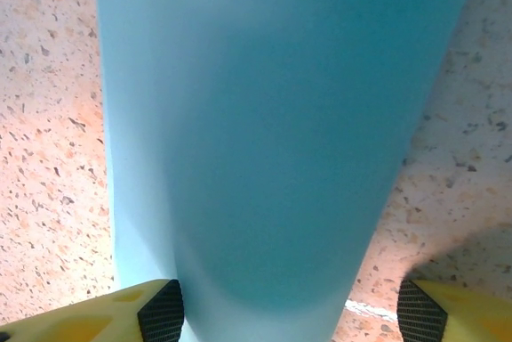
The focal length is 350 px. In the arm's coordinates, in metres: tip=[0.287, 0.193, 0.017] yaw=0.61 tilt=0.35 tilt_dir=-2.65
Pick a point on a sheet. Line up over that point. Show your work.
Sheet: pixel (268, 127)
Where the gripper would land: (296, 285)
Error right in the picture: about -0.006 m
Error up in the picture: about 0.046 m
Picture right, in the arm's axes = (cos(yaw), sin(yaw)) = (cos(0.61), sin(0.61)) = (0.820, 0.573)
Picture up, in the arm's axes = (-sin(yaw), cos(yaw)) = (-0.573, 0.820)
Move = error right * picture right + error up * picture up = -0.006 * (0.820, 0.573) + 0.046 * (-0.573, 0.820) = (-0.031, 0.034) m
New position = tip + move = (0.287, 0.193) + (-0.031, 0.034) = (0.256, 0.227) m
Distance to move = sqrt((-0.031)^2 + 0.034^2) = 0.046 m
Lined up to begin with (within 0.02 m)? 0.046 >= 0.02, so no
